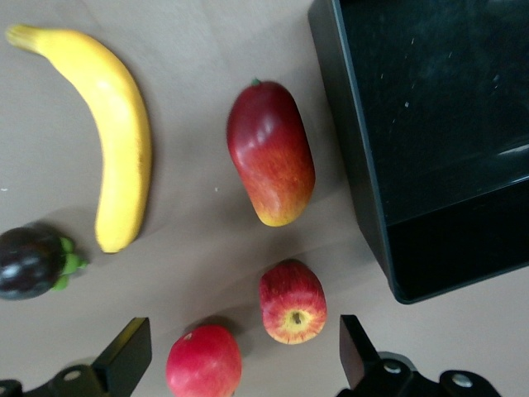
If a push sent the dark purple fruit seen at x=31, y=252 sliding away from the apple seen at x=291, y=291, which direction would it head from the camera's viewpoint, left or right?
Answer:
Left
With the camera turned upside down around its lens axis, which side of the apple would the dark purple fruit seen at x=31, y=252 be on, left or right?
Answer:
Right
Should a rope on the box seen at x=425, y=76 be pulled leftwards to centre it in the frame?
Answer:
Yes
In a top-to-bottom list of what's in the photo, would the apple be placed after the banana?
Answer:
Yes
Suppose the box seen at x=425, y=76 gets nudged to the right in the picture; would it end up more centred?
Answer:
No
